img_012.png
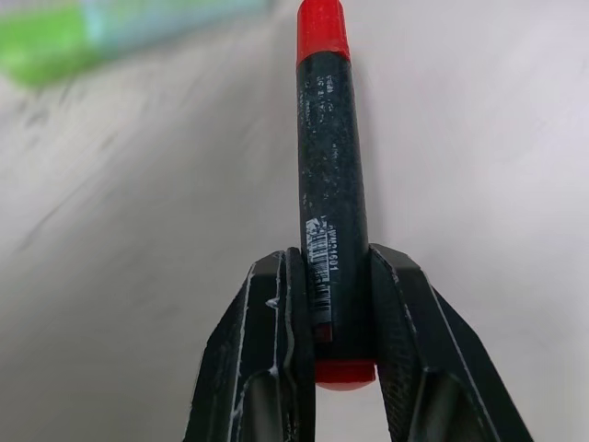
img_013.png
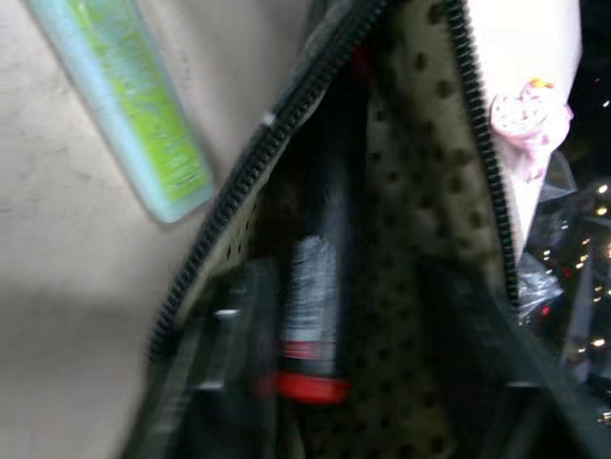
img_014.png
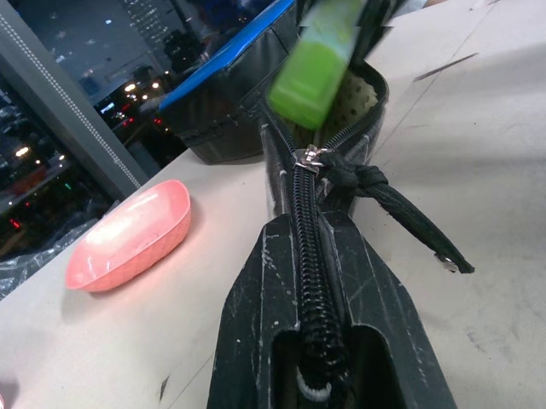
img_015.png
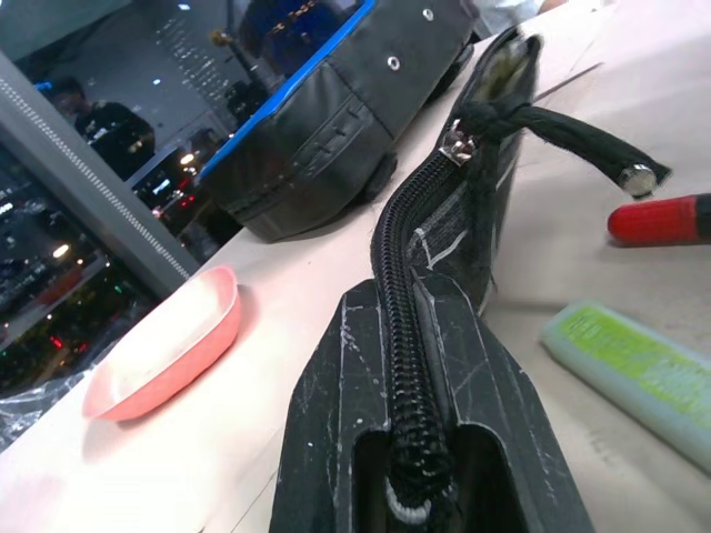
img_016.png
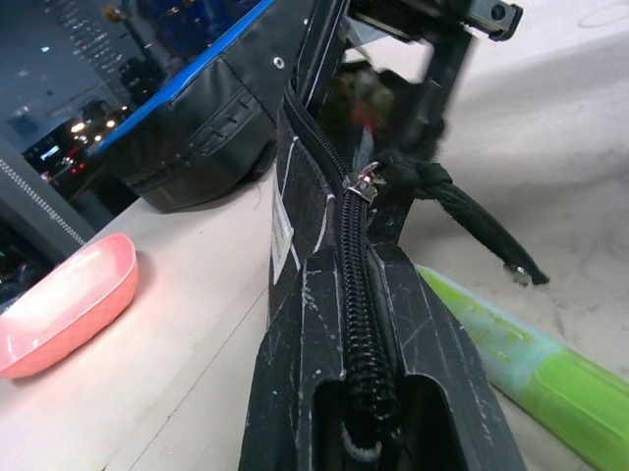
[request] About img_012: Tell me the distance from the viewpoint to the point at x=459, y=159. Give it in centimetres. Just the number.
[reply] 13.7
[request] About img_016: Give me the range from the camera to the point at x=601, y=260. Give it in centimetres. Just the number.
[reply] 16.4
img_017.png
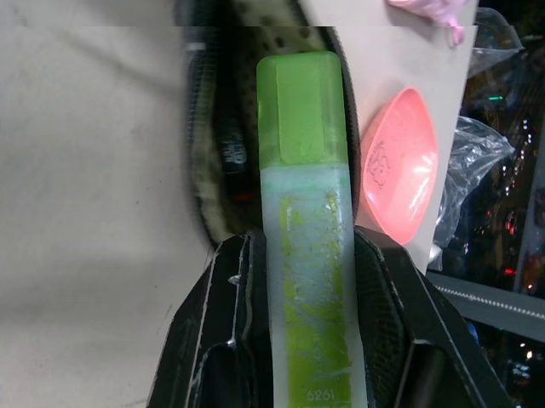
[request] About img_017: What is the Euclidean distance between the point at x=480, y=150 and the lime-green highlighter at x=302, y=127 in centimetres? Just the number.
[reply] 98.8
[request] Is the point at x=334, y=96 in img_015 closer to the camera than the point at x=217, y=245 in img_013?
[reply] Nope.
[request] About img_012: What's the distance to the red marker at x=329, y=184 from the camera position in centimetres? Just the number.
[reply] 9.4
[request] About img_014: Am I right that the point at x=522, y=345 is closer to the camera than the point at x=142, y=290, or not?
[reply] Yep.
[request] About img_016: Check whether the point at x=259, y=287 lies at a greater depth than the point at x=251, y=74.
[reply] Nope.
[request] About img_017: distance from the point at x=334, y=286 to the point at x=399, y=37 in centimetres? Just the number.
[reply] 41.6
